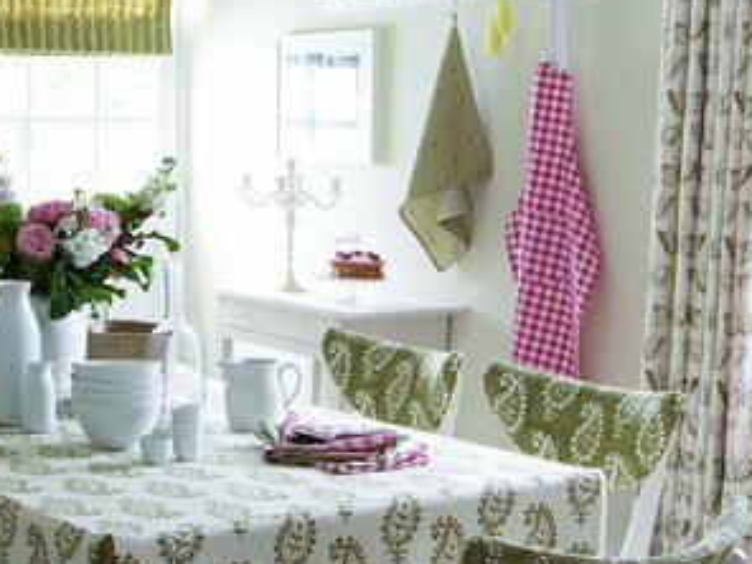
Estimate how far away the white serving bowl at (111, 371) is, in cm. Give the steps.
Edges: (71, 371), (161, 371)
True size ≈ 15.4 cm
Size in the image = 161 - 71 = 90 px
Focal length ≈ 1750 px
Distance from the camera = focal length · true size / size in the image = 1750 · 15.4 / 90 = 299.4 cm
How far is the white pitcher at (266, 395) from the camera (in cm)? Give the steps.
Edges: (222, 382), (303, 382)
True size ≈ 14.8 cm
Size in the image = 303 - 222 = 81 px
Distance from the camera = focal length · true size / size in the image = 1750 · 14.8 / 81 = 319.8 cm
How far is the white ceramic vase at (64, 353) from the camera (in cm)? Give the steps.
Edges: (47, 298), (64, 398)
True size ≈ 19.6 cm
Size in the image = √((64 - 47)² + (398 - 298)²) = 101 px
Distance from the camera = focal length · true size / size in the image = 1750 · 19.6 / 101 = 339.6 cm
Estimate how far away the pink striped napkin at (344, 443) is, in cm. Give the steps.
Edges: (259, 435), (429, 460)
True size ≈ 28.7 cm
Size in the image = √((429 - 259)² + (460 - 435)²) = 172 px
Distance from the camera = focal length · true size / size in the image = 1750 · 28.7 / 172 = 292.0 cm
